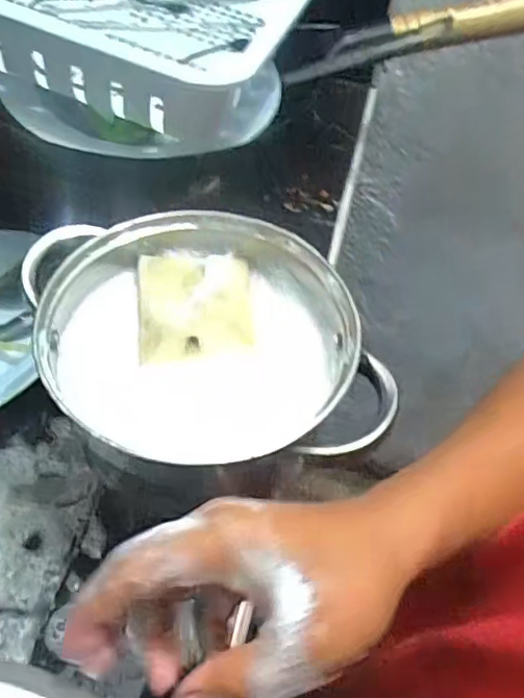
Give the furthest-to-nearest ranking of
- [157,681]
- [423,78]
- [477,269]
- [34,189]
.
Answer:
[477,269], [423,78], [34,189], [157,681]

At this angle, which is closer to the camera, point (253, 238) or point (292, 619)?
point (292, 619)

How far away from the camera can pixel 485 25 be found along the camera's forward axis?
624 mm

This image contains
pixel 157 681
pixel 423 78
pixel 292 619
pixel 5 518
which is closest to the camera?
pixel 292 619

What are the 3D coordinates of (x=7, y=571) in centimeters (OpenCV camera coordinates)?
(-19.6, 17.2, 46.7)

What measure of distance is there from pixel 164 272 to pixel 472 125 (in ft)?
1.814

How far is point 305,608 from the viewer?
0.220m

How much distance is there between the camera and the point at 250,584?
0.752ft

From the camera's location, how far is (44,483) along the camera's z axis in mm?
512

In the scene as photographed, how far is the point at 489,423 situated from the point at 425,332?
72.0 cm

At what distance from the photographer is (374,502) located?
276 millimetres

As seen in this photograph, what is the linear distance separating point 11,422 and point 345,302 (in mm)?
320

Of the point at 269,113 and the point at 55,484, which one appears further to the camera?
the point at 269,113

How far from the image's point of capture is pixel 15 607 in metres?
0.451

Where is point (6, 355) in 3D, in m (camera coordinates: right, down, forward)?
(-0.235, 0.007, 0.566)

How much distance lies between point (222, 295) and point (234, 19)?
373mm

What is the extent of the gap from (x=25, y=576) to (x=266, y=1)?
0.618m

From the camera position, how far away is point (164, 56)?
605 mm

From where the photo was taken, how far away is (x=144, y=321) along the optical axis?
41.7cm

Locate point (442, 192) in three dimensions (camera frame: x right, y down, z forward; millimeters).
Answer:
(245, -213, 902)

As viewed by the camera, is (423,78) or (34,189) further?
(423,78)

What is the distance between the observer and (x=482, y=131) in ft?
2.726

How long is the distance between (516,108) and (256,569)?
752 millimetres
